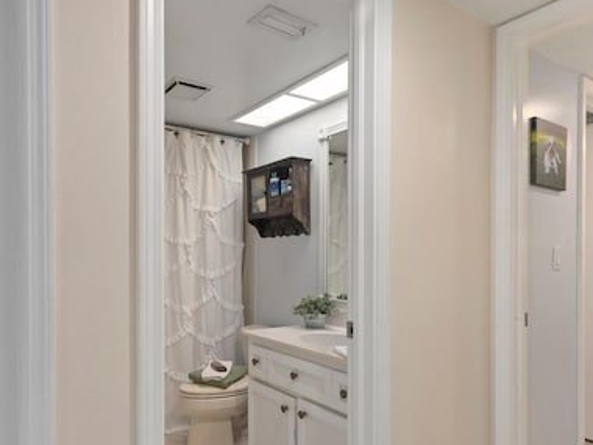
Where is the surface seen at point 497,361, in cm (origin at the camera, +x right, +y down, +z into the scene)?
(85, 60, 195)

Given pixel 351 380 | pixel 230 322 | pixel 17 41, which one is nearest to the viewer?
pixel 17 41

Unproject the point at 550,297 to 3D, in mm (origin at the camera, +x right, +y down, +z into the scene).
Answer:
(1223, 373, 2276)

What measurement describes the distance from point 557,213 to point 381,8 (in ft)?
4.65

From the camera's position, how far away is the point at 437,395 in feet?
5.73

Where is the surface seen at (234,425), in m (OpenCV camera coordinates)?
(-0.43, 1.40, 2.98)

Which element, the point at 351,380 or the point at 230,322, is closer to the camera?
the point at 351,380

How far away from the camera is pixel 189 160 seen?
3339mm

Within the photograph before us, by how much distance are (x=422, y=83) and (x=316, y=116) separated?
1337 millimetres

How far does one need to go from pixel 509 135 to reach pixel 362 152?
2.53ft

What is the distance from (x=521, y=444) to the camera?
194cm

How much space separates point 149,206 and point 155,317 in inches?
10.3

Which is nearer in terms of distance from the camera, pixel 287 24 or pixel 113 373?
pixel 113 373

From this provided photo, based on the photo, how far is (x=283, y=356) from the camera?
86.9 inches

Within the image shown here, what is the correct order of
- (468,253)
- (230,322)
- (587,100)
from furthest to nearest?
(230,322) > (587,100) > (468,253)

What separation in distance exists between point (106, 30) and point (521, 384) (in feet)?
6.55

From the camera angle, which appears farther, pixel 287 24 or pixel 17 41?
pixel 287 24

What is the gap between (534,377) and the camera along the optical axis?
216 cm

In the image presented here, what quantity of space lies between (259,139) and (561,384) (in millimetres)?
2552

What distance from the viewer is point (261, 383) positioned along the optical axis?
2.38 meters

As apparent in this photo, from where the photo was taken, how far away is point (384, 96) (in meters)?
1.63

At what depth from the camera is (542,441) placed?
2.21 m

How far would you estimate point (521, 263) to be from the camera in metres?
1.98
